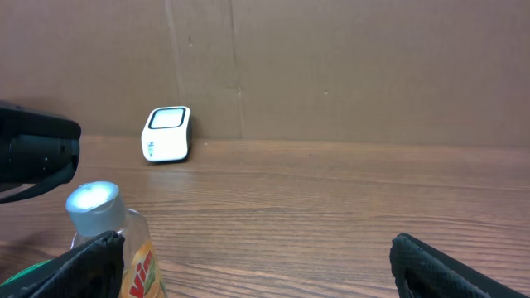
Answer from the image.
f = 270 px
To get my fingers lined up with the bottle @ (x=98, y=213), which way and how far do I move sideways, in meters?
0.104 m left
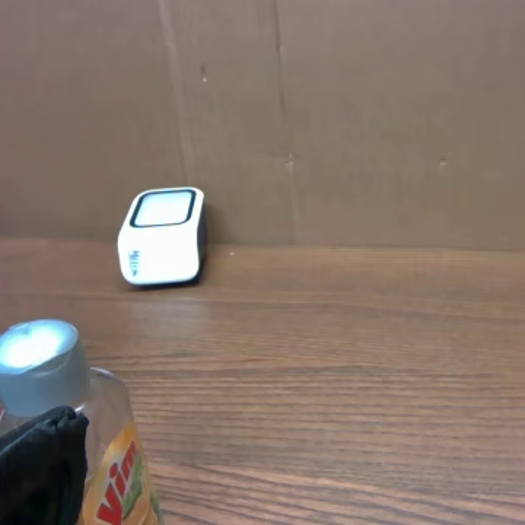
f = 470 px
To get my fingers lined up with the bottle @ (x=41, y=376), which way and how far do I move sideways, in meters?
0.103 m left
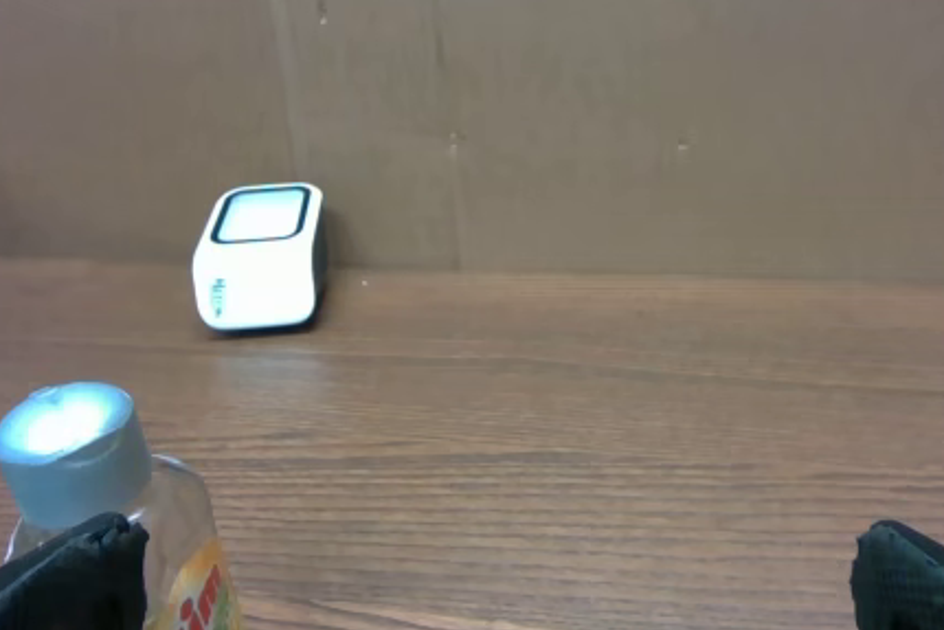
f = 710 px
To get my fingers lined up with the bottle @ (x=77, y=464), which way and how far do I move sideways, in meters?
0.103 m left
